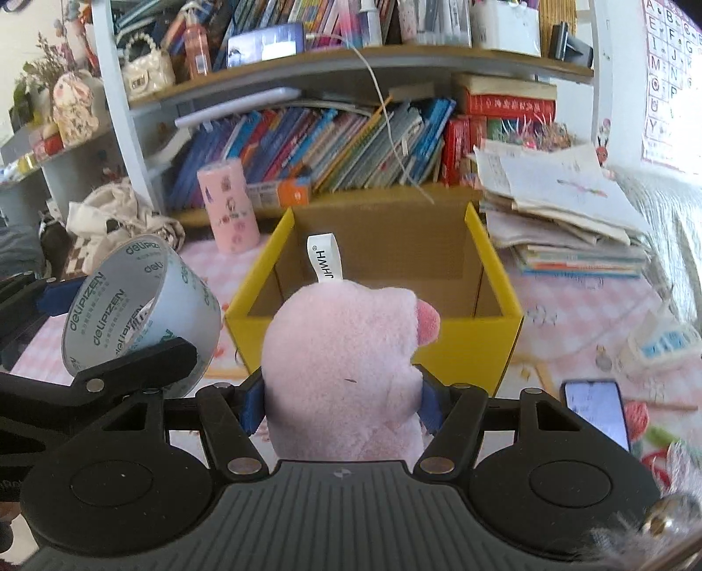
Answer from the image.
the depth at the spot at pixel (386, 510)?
4.4 cm from the camera.
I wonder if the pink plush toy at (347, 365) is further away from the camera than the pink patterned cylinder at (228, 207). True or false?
False
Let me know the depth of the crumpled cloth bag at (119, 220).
Roughly 55.1 cm from the viewpoint.
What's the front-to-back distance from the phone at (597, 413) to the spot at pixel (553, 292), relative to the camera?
16.8 cm.
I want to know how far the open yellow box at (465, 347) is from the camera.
It's about 24.5 cm away.
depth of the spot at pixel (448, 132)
I'd estimate 56.5 cm.
